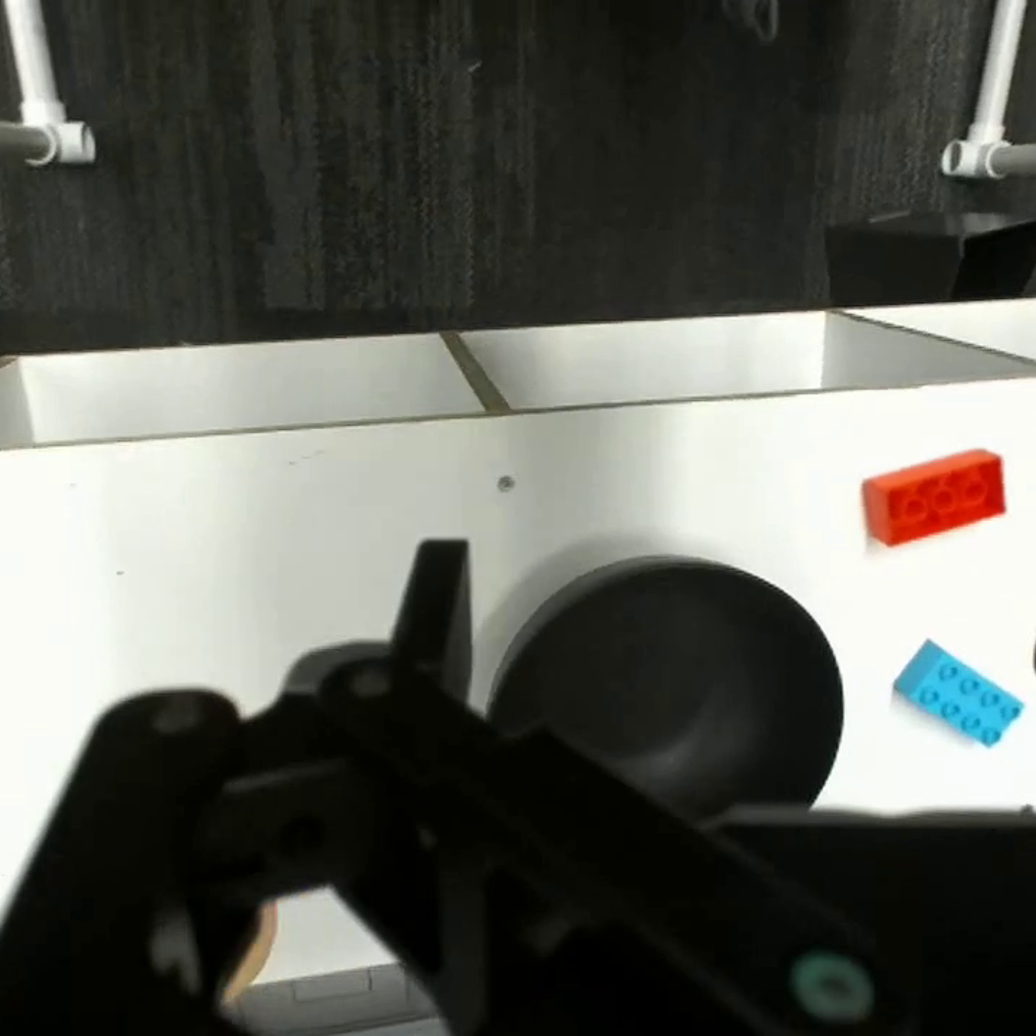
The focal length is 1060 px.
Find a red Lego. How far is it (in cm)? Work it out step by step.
Location: (940, 494)
Edge pixels: (864, 516), (1002, 478)
Apparent size = sqrt((1002 - 864)^2 + (516 - 478)^2) = 143 px
Actual size ≈ 7.3 cm
Depth = focal length * actual size / apparent size = 1060 * 7.3 / 143 = 54.1 cm
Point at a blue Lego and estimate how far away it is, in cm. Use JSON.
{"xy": [947, 688], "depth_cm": 56.3}
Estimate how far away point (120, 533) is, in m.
0.48
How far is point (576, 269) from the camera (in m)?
1.32
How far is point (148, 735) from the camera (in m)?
0.10
